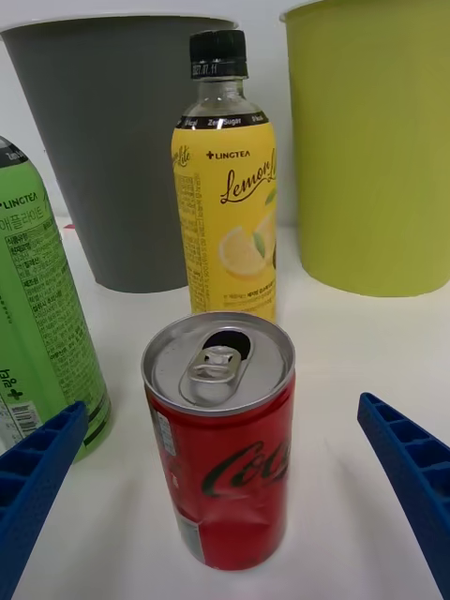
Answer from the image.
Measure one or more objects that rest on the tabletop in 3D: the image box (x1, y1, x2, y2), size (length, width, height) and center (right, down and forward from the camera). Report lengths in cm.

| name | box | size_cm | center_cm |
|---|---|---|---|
| red soda can | [142, 312, 294, 570] | [5.0, 4.9, 10.5] | [0.1, 6.4, 15.2] |

